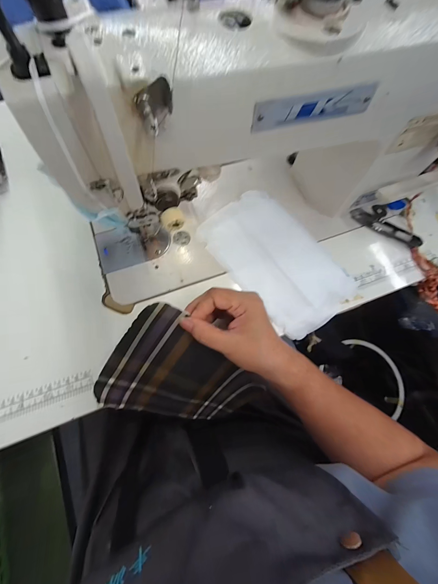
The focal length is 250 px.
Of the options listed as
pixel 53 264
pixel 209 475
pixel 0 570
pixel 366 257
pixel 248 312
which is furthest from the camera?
pixel 0 570

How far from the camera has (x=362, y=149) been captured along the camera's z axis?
11.56 inches

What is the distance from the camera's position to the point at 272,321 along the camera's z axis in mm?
323

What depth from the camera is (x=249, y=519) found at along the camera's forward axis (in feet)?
0.591

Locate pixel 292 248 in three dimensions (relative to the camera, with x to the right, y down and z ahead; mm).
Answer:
(106, -63, 352)

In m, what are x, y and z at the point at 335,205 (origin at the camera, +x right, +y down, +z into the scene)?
(0.168, -0.124, 0.352)

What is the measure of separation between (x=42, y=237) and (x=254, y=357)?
0.334 meters

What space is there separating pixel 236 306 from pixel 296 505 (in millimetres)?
167

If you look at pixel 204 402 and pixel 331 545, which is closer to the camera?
pixel 331 545

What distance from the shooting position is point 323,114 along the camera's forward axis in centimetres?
19.7

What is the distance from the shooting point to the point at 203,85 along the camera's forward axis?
0.510 feet

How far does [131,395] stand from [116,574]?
0.448 ft

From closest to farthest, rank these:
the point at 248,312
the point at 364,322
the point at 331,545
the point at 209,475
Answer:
the point at 331,545 < the point at 248,312 < the point at 209,475 < the point at 364,322

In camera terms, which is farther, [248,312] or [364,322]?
[364,322]

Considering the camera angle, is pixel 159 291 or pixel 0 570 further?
pixel 0 570

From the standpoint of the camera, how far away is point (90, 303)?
31.5 centimetres

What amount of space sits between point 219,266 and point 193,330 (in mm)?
116

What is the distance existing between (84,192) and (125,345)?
0.146 meters

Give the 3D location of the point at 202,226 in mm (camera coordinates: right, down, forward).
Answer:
(-24, -96, 359)

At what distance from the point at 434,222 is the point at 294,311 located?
11.33 inches

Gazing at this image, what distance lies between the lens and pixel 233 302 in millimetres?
250

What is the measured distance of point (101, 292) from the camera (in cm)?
32.3

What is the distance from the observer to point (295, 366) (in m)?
0.266
